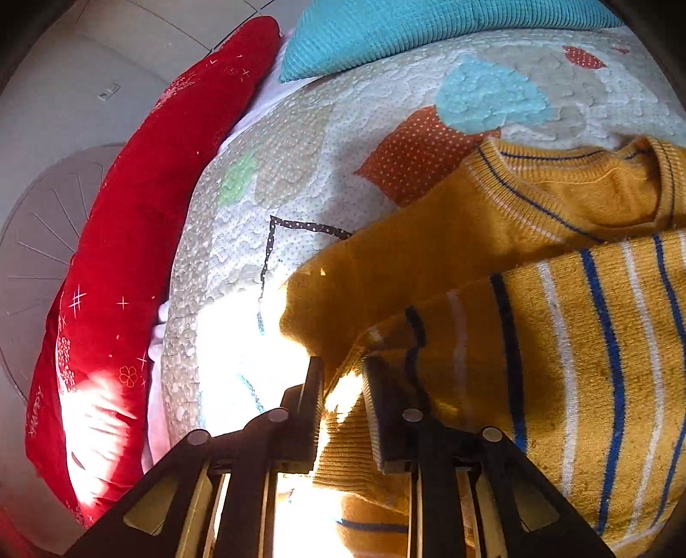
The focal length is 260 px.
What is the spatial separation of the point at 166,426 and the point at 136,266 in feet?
0.680

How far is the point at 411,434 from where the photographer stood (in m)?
0.065

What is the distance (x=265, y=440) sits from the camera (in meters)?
0.062

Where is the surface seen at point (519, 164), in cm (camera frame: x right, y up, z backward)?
(8.0, 5.8, -8.6)

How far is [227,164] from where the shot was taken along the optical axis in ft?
0.887

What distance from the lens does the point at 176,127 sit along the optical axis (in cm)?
30.0

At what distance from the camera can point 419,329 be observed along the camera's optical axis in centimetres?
9.8

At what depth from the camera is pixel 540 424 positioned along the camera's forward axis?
0.206 ft

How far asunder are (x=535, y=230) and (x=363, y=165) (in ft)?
0.364

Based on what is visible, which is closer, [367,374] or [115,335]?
[367,374]

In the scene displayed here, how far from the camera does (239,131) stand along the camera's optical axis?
0.984 feet

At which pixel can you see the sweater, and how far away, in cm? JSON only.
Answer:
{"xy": [536, 343], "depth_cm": 7.0}

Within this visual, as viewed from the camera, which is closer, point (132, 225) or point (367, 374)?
point (367, 374)

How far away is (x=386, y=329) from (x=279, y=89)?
0.377 meters

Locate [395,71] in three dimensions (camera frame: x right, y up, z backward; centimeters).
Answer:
(4.7, 18.4, -15.6)

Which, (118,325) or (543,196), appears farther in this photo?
(118,325)

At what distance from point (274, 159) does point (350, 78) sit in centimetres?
10.8

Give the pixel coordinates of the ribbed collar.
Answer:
(579, 180)

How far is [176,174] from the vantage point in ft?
1.022
